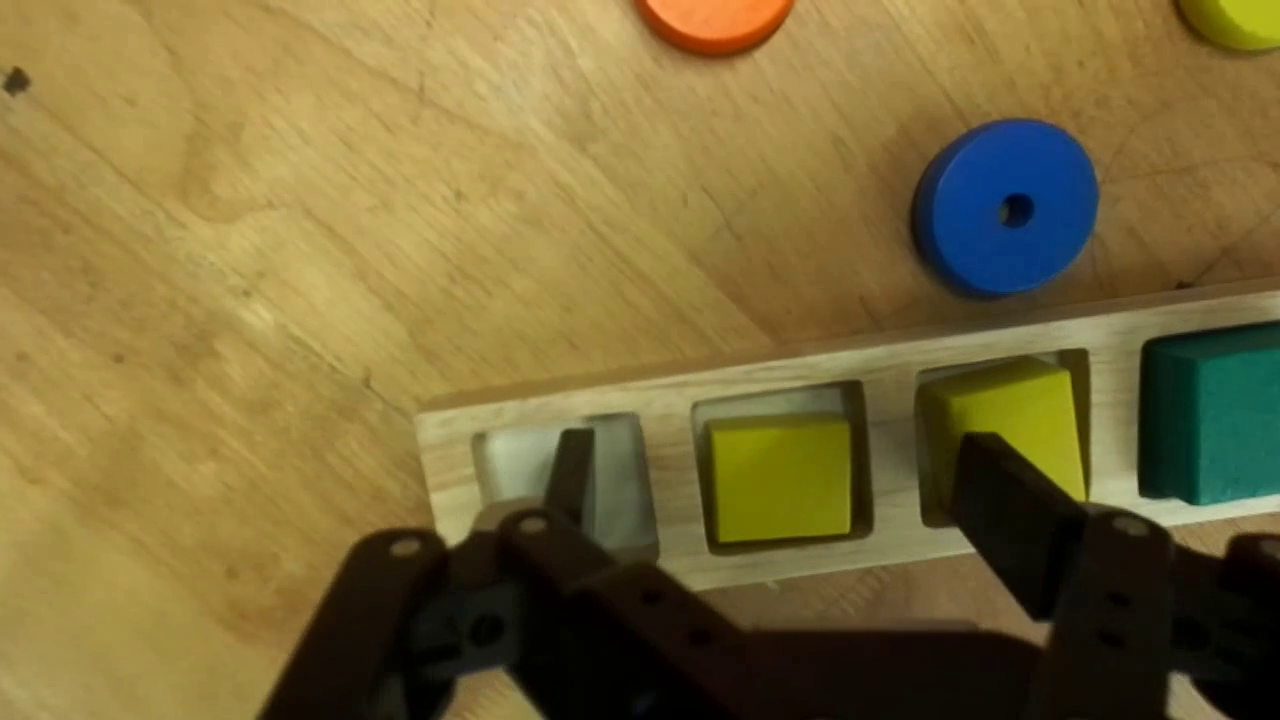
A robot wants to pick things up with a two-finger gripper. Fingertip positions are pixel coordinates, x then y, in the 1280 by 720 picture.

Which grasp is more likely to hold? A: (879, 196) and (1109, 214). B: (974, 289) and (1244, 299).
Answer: A

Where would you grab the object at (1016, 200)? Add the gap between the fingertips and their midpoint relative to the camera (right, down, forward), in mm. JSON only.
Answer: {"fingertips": [[854, 201], [1131, 219]], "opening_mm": 63, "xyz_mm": [79, -35, 165]}

